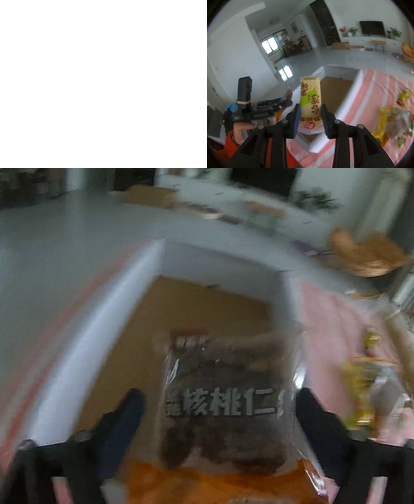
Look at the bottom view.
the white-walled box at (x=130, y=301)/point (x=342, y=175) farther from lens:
Point (x=342, y=175).
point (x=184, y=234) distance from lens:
2.0 metres.
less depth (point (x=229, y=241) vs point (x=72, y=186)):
Point (x=229, y=241).
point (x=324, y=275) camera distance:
2.0 metres.
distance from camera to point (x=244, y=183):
2.4 metres.
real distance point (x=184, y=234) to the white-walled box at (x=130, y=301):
1.9 metres.
